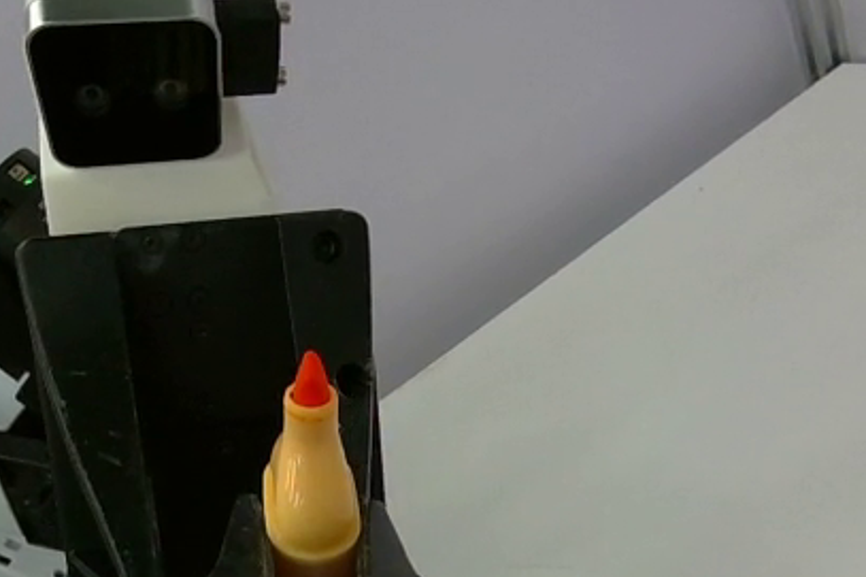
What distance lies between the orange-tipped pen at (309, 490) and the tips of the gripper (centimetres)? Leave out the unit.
3.8
